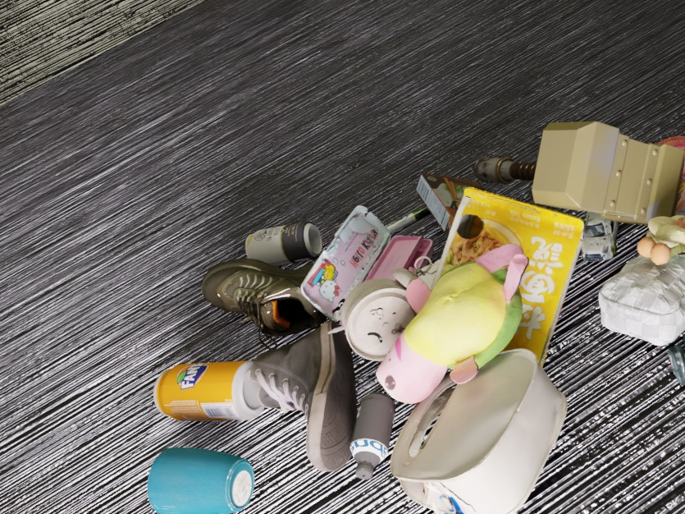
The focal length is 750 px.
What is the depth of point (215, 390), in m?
0.994
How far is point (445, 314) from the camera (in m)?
0.840
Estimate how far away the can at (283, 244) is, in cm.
125.2
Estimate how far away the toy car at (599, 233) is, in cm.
105.4
